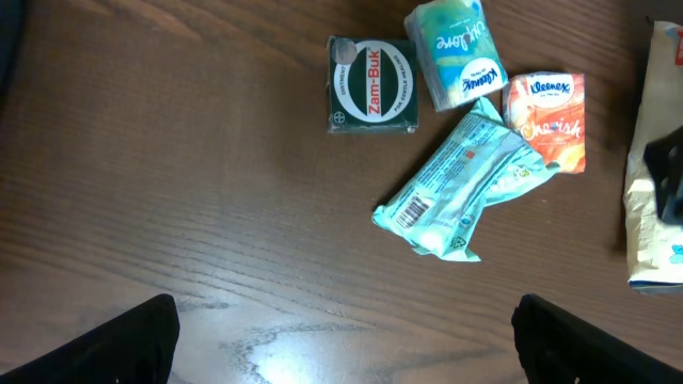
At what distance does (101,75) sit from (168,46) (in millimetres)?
49

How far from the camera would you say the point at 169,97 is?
243 millimetres

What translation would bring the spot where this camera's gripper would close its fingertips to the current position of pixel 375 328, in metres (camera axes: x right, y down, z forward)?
(0.025, 0.072, 0.174)

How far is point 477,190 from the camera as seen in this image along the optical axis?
9.36 inches

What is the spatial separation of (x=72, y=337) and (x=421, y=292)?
0.254 metres

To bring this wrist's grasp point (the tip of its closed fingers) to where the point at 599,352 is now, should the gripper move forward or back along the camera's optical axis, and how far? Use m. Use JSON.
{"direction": "back", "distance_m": 0.030}

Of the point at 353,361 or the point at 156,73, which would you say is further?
the point at 353,361

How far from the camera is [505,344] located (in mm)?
285

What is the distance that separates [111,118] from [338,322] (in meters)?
0.220

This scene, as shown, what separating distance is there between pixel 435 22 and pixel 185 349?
29.1 centimetres

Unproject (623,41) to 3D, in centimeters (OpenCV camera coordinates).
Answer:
(23.8, -13.0, 29.2)

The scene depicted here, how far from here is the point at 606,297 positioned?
297 mm

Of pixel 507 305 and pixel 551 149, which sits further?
pixel 507 305

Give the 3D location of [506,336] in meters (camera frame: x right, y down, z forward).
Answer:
(0.134, 0.119, 0.285)

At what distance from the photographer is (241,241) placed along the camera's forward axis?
253 millimetres

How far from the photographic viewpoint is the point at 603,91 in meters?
0.291

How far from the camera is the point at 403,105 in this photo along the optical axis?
9.51 inches

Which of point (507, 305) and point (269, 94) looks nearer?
point (269, 94)

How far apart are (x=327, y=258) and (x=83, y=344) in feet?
0.656

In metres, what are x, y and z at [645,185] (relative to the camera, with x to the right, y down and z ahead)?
(0.246, -0.006, 0.281)

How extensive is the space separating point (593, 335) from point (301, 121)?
220mm

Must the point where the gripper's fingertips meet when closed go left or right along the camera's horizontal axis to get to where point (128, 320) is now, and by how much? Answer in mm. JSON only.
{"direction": "left", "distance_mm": 48}

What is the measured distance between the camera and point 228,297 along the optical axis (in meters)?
0.253

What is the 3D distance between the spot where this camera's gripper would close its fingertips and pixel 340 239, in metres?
0.168

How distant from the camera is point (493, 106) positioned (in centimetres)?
27.6
